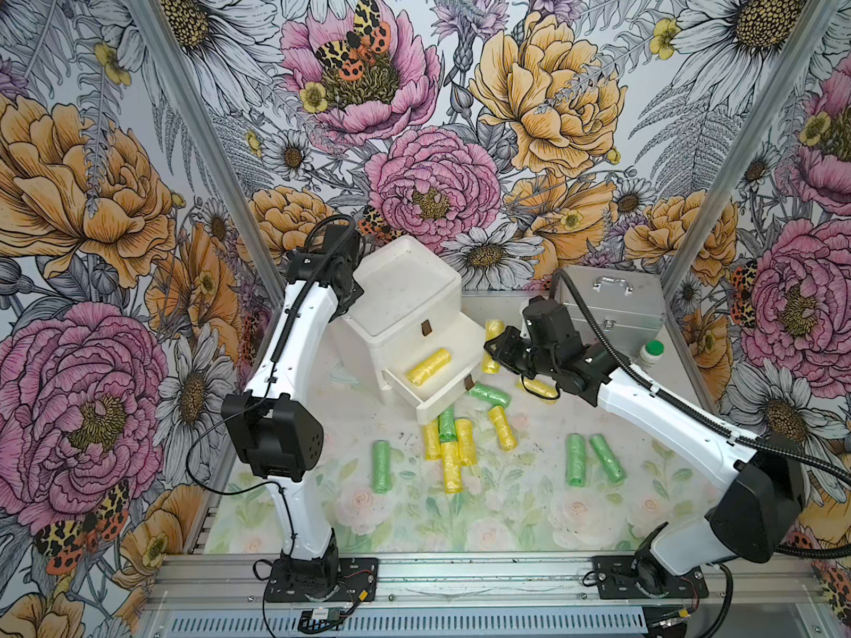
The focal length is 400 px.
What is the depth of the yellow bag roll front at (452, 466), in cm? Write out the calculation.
True size ≈ 11.1 cm
Opposite edges: (451, 440), (454, 493)
Size in pixels = √((454 - 451)² + (493 - 440)²) = 53 px
Depth = focal length × true size / size in pixels = 400 × 11.1 / 53 = 83.8 cm
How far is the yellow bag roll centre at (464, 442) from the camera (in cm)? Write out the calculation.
True size ≈ 10.7 cm
Opposite edges: (464, 418), (464, 465)
Size in pixels = 465 - 418 = 47 px
Depth = focal length × true size / size in pixels = 400 × 10.7 / 47 = 91.1 cm
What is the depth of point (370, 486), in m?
0.861
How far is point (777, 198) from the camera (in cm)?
84.5
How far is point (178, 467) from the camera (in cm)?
81.8
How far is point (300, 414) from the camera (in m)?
0.491
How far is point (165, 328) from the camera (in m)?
0.783
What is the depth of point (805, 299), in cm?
77.7
